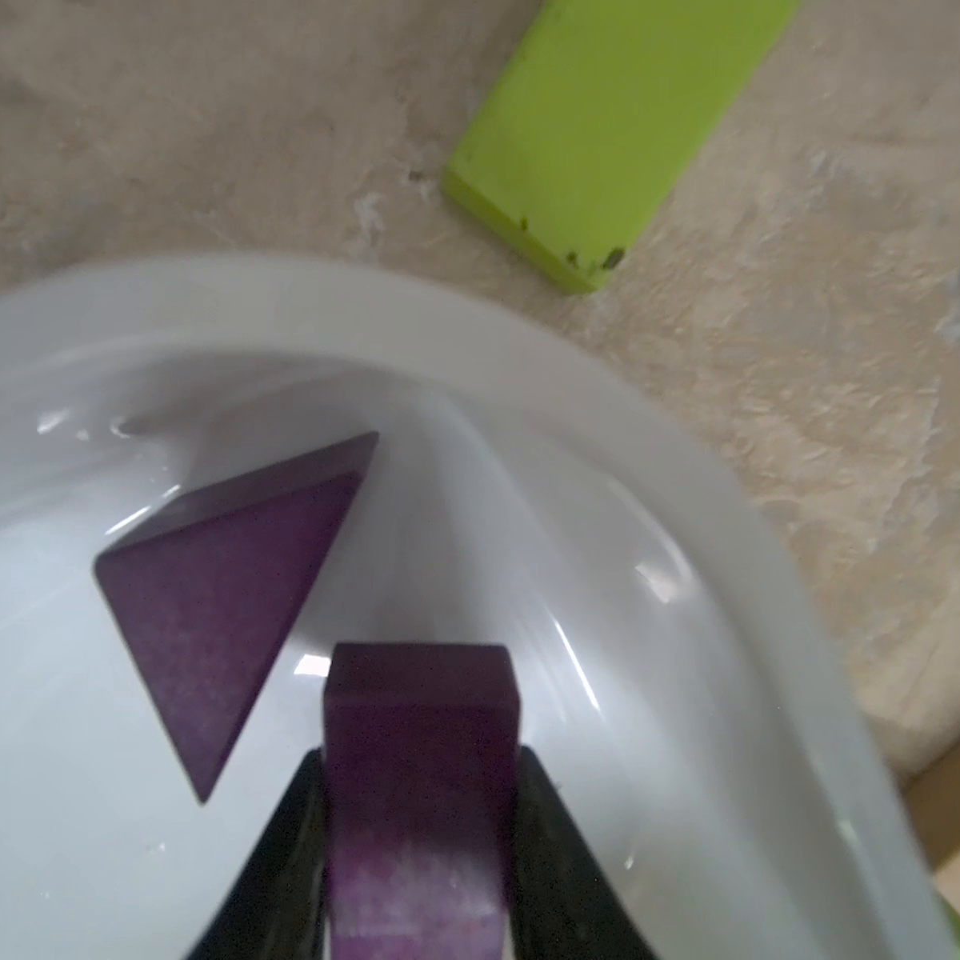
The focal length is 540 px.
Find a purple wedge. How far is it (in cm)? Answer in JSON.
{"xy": [226, 597], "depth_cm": 7.6}
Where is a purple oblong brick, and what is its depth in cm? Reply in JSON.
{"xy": [418, 731], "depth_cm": 7.4}
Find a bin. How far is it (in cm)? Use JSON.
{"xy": [758, 530], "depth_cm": 10.5}
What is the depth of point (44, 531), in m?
0.100
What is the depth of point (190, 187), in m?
0.090
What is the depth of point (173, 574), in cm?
7.5
